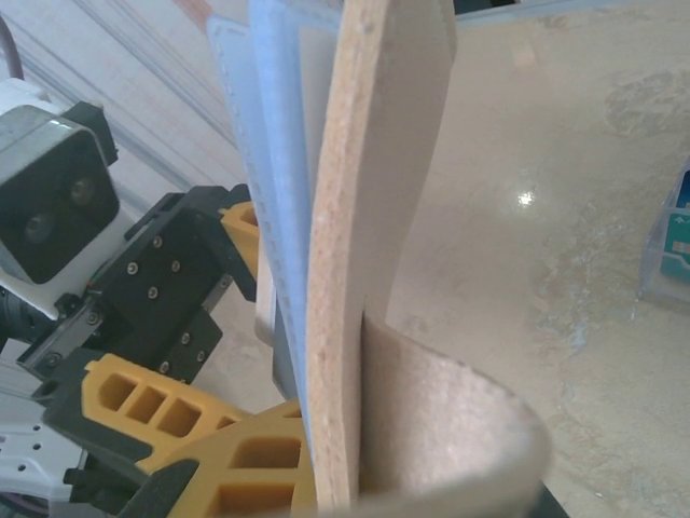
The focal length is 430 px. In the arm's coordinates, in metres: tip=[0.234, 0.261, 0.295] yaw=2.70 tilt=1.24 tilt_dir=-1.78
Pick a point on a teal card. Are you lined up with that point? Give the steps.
Teal card: at (674, 243)
Going straight down, the gripper lands: below the image
Error right in the image ≈ 0.117 m
Error up in the image ≈ 0.168 m
Image right, in the arm's axes = (cos(yaw), sin(yaw)) = (cos(2.70), sin(2.70)) = (-0.904, 0.427)
Image up, in the arm's axes = (-sin(yaw), cos(yaw)) = (-0.427, -0.904)
Move = error right × image right + error up × image up = 0.117 × (-0.904, 0.427) + 0.168 × (-0.427, -0.904) = (-0.178, -0.102) m
New position = tip + move = (0.234, 0.261) + (-0.178, -0.102) = (0.056, 0.159) m
Length of the move = √((-0.178)² + (-0.102)²) = 0.205 m
Lined up (within 0.02 m)? 0.205 ≥ 0.02, so no
